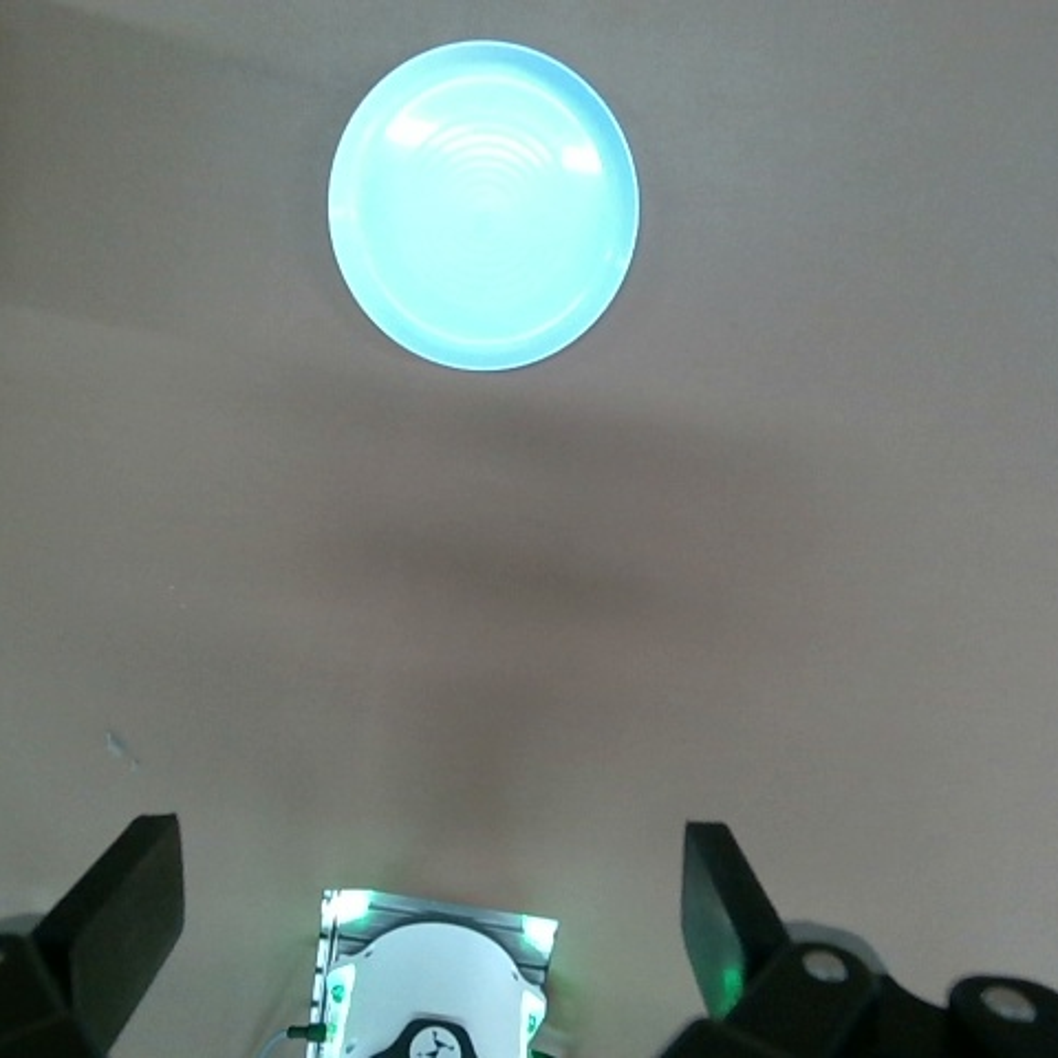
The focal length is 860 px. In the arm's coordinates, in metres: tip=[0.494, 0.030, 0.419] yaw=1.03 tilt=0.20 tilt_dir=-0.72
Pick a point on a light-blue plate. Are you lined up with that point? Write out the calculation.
Light-blue plate: at (483, 186)
Where the gripper would land: (497, 424)
Error right in the image ≈ -0.006 m
Error up in the image ≈ 0.148 m
Image right, in the arm's axes = (cos(yaw), sin(yaw)) = (cos(1.03), sin(1.03)) = (0.515, 0.857)
Image up, in the arm's axes = (-sin(yaw), cos(yaw)) = (-0.857, 0.515)
Move = error right × image right + error up × image up = -0.006 × (0.515, 0.857) + 0.148 × (-0.857, 0.515) = (-0.130, 0.071) m
Target = tip + move = (0.494, 0.030) + (-0.130, 0.071) = (0.364, 0.101) m
Length of the move = √((-0.130)² + 0.071²) = 0.148 m
Lined up (within 0.02 m)? 0.148 ≥ 0.02, so no
